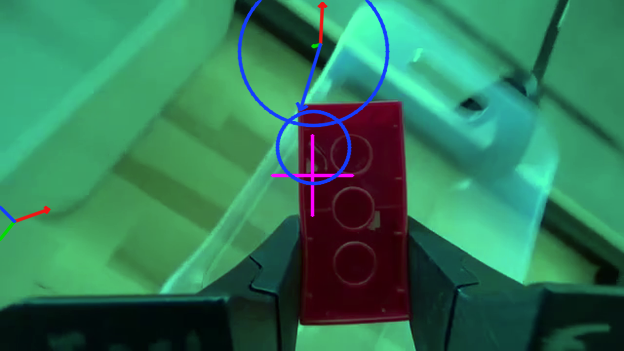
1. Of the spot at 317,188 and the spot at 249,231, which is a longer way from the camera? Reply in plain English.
My answer is the spot at 249,231.
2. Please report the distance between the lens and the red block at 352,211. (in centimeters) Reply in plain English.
Somewhere near 9.3 centimeters.
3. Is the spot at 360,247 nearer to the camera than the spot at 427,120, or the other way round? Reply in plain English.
Should be the spot at 360,247.
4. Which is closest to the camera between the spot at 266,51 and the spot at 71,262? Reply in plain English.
The spot at 71,262, I think.
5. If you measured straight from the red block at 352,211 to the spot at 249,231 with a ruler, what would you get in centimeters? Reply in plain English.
About 12.2 centimeters.
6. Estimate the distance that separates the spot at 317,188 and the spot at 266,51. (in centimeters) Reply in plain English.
It's about 17.2 centimeters.
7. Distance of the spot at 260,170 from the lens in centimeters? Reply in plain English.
It's about 21.1 centimeters away.
